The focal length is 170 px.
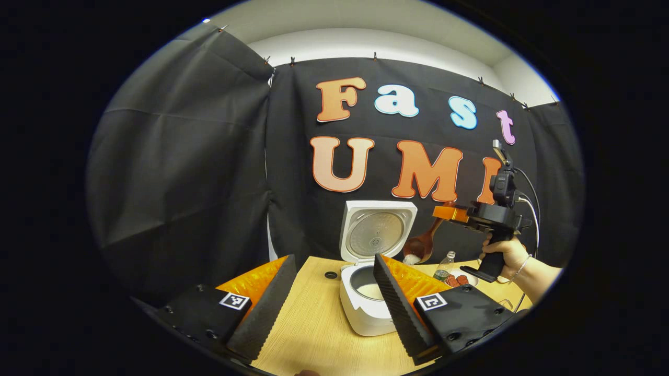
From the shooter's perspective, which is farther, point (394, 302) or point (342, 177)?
point (342, 177)

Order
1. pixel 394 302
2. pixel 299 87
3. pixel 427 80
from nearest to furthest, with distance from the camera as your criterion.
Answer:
pixel 394 302 → pixel 427 80 → pixel 299 87

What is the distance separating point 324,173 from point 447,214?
26.94 inches

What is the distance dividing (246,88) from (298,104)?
342 mm

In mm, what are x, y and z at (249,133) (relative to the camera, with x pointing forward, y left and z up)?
(778, 462, 346)

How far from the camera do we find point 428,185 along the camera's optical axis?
734 mm

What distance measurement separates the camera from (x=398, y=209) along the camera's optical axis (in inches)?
18.10

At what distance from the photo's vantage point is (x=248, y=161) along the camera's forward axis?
0.795 m

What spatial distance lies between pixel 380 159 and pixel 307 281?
72.0 centimetres

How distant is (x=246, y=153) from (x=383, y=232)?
77.6 centimetres

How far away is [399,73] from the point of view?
0.691 metres

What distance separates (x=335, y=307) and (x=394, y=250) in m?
0.316

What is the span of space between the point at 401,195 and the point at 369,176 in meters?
0.193

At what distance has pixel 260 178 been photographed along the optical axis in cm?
90.8

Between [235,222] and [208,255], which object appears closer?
[208,255]

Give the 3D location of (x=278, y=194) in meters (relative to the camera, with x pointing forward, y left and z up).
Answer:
(0.954, 0.332, -0.027)

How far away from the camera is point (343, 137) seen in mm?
818

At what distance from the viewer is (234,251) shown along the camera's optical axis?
678 millimetres

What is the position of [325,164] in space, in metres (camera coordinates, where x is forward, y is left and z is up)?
(0.861, 0.046, 0.150)

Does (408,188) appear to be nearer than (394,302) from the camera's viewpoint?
No

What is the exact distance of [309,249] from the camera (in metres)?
1.014

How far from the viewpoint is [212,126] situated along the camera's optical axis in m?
0.531

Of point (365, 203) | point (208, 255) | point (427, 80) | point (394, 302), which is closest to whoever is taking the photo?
point (394, 302)
